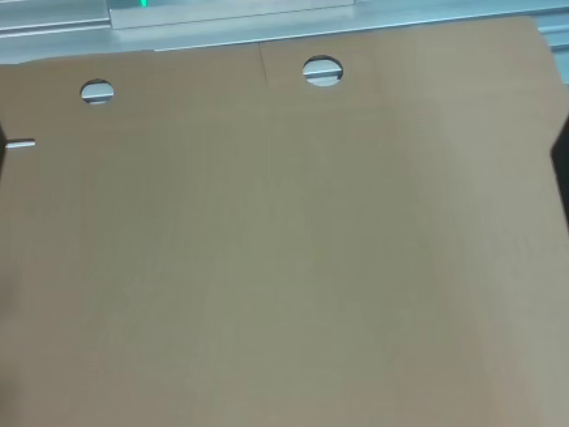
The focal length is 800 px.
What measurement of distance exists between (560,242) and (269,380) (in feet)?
0.72

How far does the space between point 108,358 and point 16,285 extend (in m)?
0.08

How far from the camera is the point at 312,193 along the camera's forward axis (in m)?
0.56

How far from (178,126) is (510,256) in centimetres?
25.1

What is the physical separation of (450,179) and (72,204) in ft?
0.87

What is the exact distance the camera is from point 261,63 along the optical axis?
0.63 meters

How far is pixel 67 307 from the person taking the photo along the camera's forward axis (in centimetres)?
50.5

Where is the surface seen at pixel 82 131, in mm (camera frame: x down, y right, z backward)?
(-60, -147, -585)

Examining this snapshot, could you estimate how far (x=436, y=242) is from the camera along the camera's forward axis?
54.4cm

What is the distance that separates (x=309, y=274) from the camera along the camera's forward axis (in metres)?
0.53

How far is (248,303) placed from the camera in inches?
20.17

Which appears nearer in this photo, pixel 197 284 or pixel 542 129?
pixel 197 284

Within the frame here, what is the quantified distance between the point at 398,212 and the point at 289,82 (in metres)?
0.14

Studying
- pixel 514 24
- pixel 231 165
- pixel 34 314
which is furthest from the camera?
pixel 514 24

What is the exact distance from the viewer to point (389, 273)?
0.53 metres

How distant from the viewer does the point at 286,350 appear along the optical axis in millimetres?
495

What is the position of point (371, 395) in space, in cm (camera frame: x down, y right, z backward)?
(10.9, 5.2, -48.1)

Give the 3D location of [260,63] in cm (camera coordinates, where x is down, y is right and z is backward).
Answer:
(-11.7, -1.9, -63.0)

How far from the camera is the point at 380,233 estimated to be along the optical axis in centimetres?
54.6

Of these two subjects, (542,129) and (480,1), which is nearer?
(542,129)

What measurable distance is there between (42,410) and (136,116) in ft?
0.75

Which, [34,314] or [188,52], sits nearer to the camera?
[34,314]

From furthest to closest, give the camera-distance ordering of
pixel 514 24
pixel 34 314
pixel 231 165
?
pixel 514 24
pixel 231 165
pixel 34 314
